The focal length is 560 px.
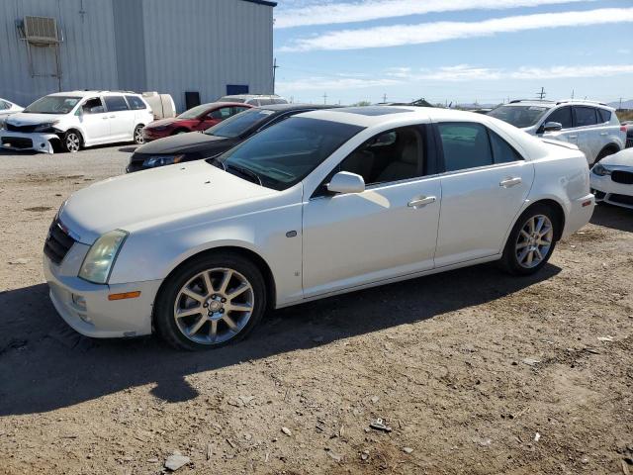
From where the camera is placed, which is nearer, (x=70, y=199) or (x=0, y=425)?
(x=0, y=425)

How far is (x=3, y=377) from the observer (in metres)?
3.47

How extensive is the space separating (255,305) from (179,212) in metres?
0.83

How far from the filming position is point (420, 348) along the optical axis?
401 centimetres

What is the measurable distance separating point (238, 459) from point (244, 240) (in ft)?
4.71

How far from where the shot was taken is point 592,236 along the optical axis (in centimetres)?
720

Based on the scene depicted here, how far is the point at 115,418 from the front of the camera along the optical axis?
3.12 metres

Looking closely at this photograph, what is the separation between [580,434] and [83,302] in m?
3.02

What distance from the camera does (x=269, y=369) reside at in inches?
145

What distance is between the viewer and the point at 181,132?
14.6 metres

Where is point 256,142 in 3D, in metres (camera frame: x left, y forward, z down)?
(0.54, 5.08, -0.86)

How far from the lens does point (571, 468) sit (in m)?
2.84

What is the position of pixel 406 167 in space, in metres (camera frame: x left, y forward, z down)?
(-0.73, 4.59, -0.57)

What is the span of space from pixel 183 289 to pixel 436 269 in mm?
2174

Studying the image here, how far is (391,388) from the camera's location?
349cm

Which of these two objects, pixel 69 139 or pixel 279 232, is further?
pixel 69 139

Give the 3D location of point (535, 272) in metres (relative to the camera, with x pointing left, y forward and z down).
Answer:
(-2.16, 5.54, 0.35)

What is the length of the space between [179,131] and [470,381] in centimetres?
1244

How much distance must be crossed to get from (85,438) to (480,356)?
8.40ft

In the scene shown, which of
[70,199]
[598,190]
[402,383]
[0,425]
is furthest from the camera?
[598,190]

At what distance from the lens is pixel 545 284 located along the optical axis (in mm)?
5352

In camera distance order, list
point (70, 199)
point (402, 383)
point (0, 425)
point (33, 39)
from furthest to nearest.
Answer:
point (33, 39)
point (70, 199)
point (402, 383)
point (0, 425)

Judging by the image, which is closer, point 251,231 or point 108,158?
point 251,231
